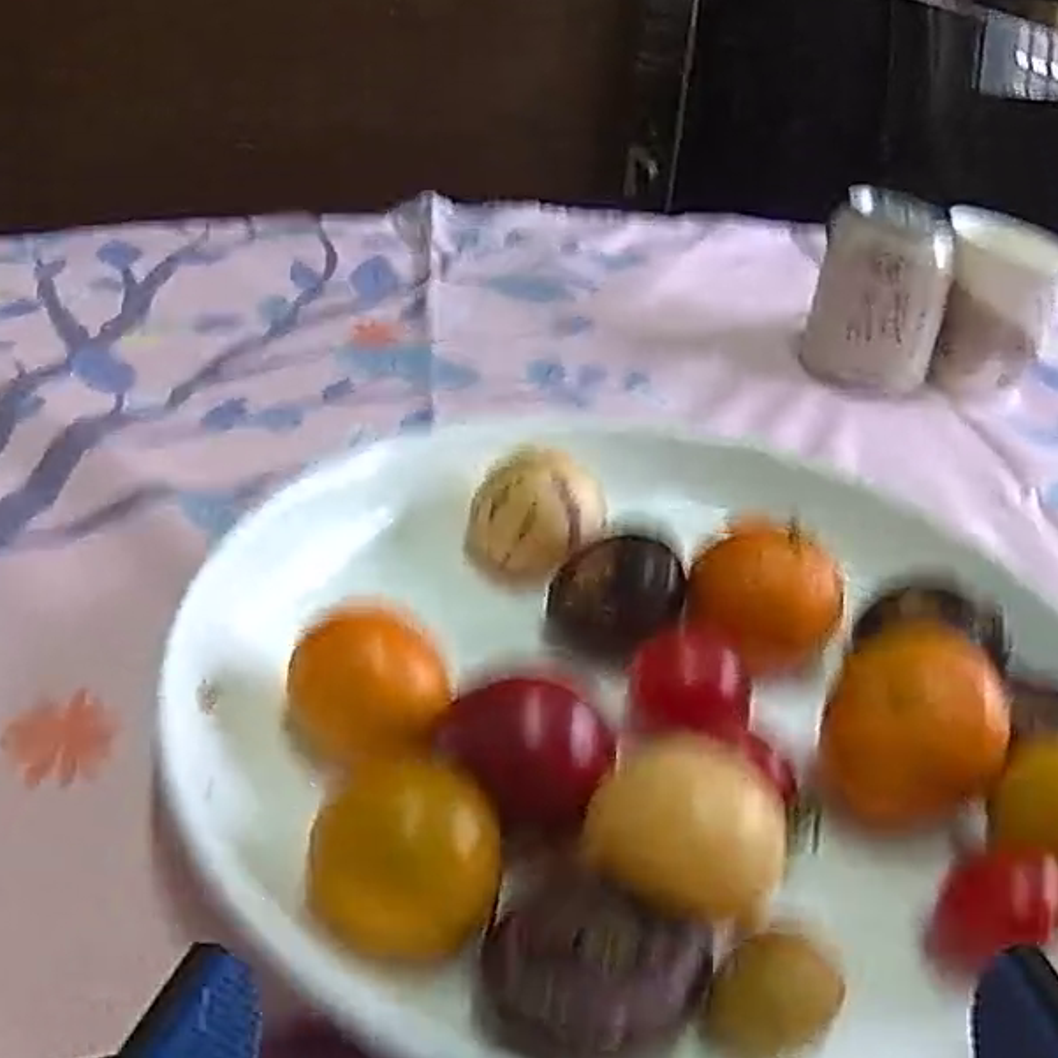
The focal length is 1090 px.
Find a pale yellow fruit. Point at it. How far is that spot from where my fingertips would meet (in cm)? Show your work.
Where the fingertips would meet: at (611, 961), depth ~ 13.1 cm
Pale yellow fruit: at (680, 833), depth ~ 21.4 cm
Forward = object depth - fingertip depth = 21.4 - 13.1 = 8.3 cm
Right of the fingertips ~ 1.4 cm
Down from the fingertips ~ -0.4 cm
Straight-line distance = sqrt(forward**2 + right**2 + down**2) = sqrt(8.3**2 + 1.4**2 + (-0.4)**2) = 8.4 cm
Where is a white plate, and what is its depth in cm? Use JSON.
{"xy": [261, 733], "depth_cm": 24.8}
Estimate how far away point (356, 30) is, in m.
0.99
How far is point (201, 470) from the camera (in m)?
0.36
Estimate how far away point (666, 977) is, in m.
0.20
